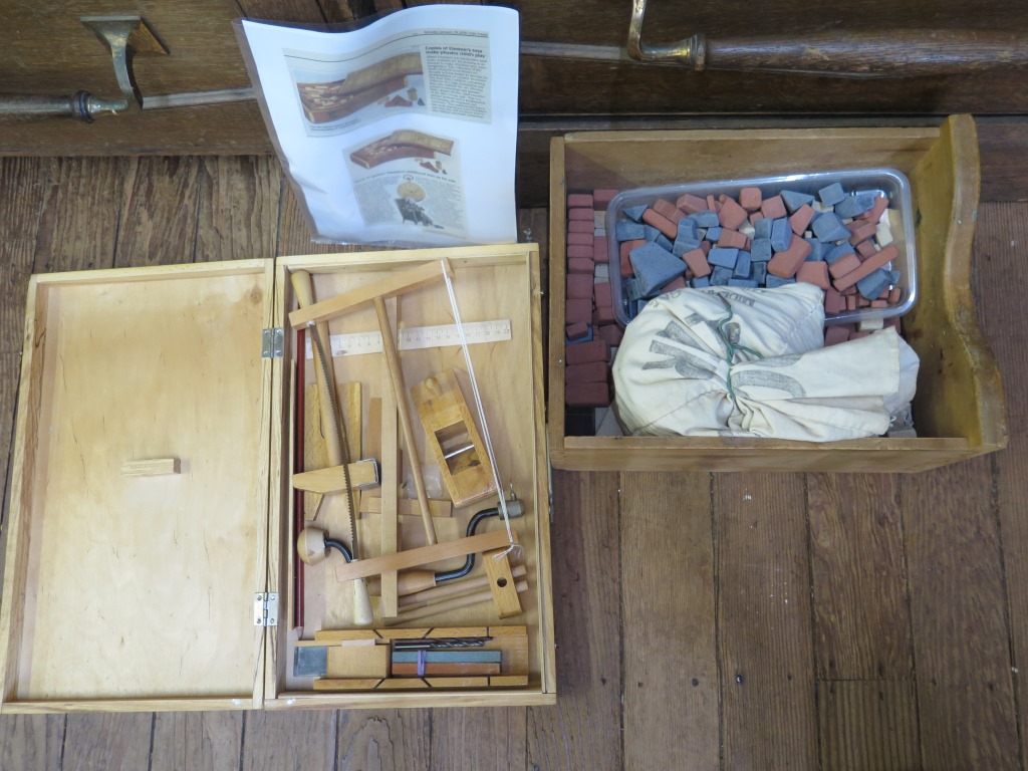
What is the Euclidean distance between the cloth bag at pixel <756, 369> and the plastic container at pixel <773, 187> in centimeters? -> Around 26.4 cm.
Tell me which of the plastic container and the spot at <471, 46> is more distant from the lens. -> The plastic container.
How far is the spot at <815, 54> from me, looking through this camera in centimeters? -> Around 99.5 cm.
